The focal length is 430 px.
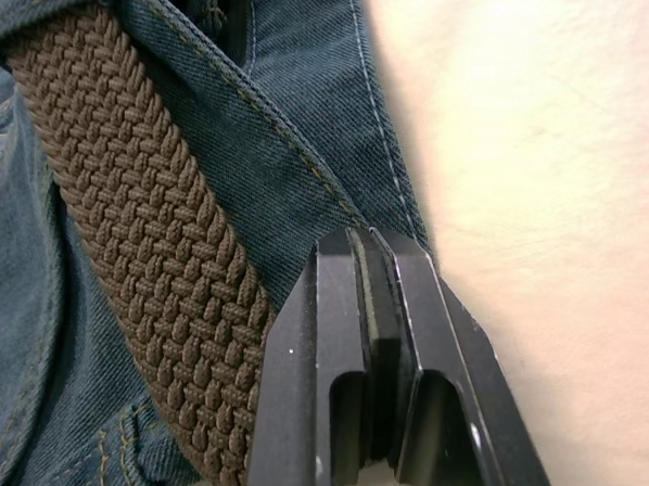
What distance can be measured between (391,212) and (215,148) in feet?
0.157

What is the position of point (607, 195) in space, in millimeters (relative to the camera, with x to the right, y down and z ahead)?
(58, -10, 86)

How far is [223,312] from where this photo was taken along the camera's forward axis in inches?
3.25

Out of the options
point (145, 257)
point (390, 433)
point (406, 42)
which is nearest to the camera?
point (390, 433)

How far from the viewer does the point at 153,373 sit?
80mm

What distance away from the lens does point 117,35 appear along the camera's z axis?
0.356 feet

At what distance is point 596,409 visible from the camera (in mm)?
77

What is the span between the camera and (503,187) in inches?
3.78

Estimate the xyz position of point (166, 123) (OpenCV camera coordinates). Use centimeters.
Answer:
(-3.7, -2.8, 10.1)

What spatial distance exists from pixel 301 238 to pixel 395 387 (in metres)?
0.044

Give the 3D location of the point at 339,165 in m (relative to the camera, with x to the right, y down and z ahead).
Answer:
(0.003, -0.018, 0.100)

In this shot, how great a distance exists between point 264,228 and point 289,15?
0.069m

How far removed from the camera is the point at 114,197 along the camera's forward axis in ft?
0.315

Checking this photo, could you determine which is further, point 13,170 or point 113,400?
point 13,170

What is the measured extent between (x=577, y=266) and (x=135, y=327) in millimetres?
88

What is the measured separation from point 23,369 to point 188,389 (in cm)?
7.5

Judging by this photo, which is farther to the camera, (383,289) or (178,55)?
(178,55)

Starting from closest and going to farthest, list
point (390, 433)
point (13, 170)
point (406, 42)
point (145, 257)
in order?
1. point (390, 433)
2. point (145, 257)
3. point (406, 42)
4. point (13, 170)

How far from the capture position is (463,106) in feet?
0.349

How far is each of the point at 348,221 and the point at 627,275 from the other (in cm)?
5.5

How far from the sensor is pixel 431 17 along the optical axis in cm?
11.8

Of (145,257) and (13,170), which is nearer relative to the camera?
(145,257)

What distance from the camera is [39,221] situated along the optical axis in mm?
132
